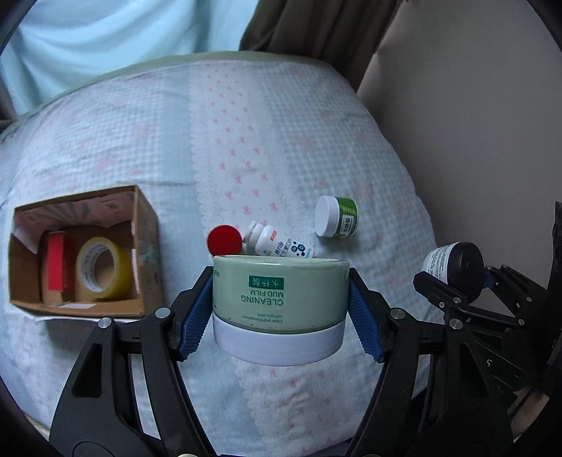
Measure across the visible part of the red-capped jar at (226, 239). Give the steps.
Physical span: about 5.1 cm
Edges: (206, 241), (241, 238)
Span in pixels = sqrt((241 - 206)^2 + (241 - 238)^2) = 35 px
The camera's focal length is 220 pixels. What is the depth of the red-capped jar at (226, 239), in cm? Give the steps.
Depth = focal length * physical span / span in pixels = 220 * 5.1 / 35 = 32.1 cm
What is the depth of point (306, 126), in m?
0.466
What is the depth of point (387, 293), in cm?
35.2
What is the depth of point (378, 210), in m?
0.419
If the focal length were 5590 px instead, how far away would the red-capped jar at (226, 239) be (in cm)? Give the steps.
Depth = focal length * physical span / span in pixels = 5590 * 5.1 / 35 = 814.5 cm
